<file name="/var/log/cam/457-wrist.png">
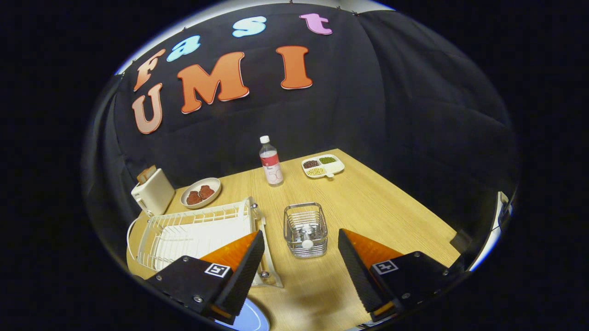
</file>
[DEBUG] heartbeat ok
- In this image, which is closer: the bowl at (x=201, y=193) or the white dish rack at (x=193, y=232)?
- the white dish rack
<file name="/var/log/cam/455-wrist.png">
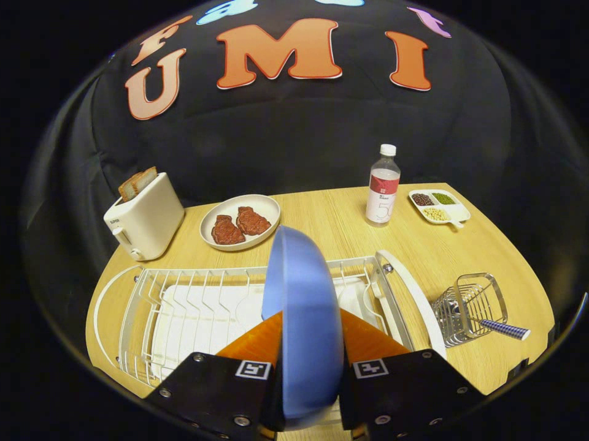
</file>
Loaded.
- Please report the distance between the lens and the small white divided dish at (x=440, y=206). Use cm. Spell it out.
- forty centimetres
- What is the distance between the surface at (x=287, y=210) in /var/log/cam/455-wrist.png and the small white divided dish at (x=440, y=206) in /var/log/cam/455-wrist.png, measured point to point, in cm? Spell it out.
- thirty-eight centimetres
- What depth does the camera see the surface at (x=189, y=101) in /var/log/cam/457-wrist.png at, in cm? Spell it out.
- forty-nine centimetres
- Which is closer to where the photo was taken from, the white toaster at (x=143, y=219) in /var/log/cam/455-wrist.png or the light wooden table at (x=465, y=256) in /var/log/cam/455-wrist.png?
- the light wooden table
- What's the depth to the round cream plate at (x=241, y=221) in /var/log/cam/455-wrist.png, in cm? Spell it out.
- forty-four centimetres
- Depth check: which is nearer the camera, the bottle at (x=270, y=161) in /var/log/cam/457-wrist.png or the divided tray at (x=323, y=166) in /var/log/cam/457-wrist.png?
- the bottle
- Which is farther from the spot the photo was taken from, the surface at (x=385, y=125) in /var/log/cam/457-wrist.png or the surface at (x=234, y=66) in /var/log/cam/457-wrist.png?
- the surface at (x=385, y=125) in /var/log/cam/457-wrist.png
